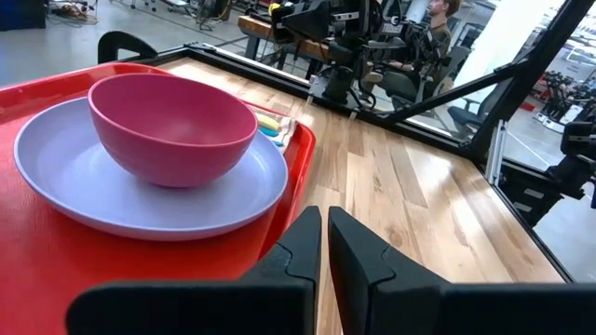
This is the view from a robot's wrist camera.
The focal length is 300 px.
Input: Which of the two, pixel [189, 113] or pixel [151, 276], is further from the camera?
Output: pixel [189, 113]
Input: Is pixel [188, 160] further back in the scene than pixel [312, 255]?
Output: yes
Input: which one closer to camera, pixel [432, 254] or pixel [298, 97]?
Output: pixel [432, 254]
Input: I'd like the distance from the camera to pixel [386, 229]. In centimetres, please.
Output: 36.7
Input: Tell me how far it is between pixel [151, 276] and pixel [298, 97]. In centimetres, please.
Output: 56.3
